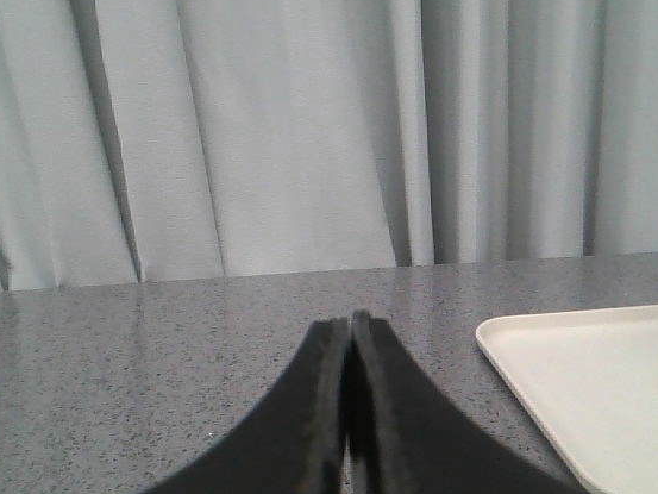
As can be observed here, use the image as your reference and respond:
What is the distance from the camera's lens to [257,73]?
60.4cm

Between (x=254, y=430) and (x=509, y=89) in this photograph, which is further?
(x=509, y=89)

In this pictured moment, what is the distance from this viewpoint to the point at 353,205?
0.636 meters

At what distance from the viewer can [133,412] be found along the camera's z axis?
1.226ft

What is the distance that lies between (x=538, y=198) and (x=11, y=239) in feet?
1.894

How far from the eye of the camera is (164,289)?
61.4 centimetres

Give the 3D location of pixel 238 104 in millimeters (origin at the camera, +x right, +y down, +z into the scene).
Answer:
(-95, -151, 614)

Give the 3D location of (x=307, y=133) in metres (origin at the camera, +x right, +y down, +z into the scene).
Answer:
(-0.023, -0.120, 0.613)

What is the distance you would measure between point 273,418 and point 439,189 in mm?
612

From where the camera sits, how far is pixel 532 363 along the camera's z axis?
15.60 inches

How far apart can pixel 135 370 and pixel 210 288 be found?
18.1 centimetres

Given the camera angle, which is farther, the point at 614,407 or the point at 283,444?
the point at 614,407

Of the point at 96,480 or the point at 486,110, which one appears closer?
the point at 96,480

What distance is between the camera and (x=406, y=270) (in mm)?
635

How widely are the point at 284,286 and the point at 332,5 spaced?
288 mm

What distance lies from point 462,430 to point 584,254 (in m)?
0.675

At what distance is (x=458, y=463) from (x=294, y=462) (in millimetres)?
18

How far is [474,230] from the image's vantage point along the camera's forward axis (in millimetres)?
659

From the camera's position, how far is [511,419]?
33.5cm

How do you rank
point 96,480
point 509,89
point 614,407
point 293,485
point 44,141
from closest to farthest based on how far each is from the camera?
point 293,485 → point 96,480 → point 614,407 → point 44,141 → point 509,89

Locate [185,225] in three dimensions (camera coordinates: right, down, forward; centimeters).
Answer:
(-15.3, -2.3, 62.7)

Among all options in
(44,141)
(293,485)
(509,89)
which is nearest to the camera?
(293,485)

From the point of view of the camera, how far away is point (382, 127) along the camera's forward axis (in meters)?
0.637
